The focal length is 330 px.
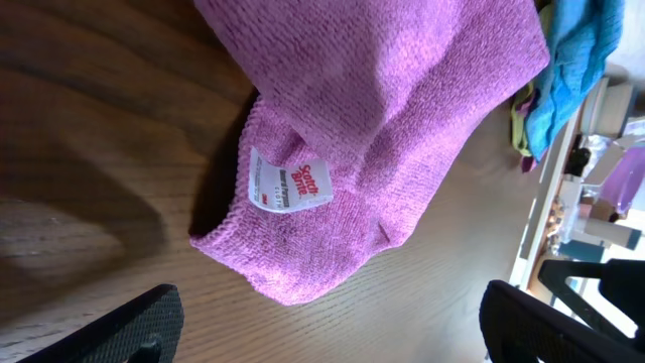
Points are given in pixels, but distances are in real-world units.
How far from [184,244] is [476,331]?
2.216ft

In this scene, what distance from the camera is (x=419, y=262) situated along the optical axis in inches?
11.66

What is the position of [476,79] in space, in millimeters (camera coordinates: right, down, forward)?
(60, -41, 129)

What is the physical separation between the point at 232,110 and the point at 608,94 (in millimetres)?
1305

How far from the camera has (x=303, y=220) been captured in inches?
5.67

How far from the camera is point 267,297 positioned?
155 millimetres

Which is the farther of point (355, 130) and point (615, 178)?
point (615, 178)

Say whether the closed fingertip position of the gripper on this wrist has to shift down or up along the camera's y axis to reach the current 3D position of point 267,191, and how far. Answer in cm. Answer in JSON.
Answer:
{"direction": "up", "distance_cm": 3.0}

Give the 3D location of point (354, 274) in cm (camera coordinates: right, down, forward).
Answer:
(1.9, 6.0, 21.2)

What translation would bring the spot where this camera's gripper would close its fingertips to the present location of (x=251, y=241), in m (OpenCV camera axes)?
(-0.024, -0.013, 0.018)

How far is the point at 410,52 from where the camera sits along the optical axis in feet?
0.38

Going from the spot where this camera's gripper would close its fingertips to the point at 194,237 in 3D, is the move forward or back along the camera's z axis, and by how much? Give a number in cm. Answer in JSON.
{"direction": "forward", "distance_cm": 2.0}

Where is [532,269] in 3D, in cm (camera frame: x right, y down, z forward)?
(65.1, 27.5, 101.9)

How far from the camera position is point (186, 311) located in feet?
0.40

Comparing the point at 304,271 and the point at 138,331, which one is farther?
the point at 304,271

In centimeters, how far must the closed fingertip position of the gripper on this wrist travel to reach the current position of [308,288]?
5.6

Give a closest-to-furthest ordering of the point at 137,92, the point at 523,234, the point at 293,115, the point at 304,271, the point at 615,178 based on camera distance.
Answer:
the point at 137,92, the point at 293,115, the point at 304,271, the point at 523,234, the point at 615,178

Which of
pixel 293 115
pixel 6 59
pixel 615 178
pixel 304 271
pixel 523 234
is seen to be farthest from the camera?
pixel 615 178

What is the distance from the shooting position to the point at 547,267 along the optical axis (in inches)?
8.32

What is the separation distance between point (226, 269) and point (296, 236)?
31 mm

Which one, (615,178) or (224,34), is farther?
(615,178)

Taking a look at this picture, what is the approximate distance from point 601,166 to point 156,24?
1.31 meters

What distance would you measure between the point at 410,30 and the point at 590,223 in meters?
1.73

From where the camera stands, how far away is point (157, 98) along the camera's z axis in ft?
0.32

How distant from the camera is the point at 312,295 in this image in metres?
0.16

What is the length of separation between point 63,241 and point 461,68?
143mm

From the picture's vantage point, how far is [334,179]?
0.14 metres
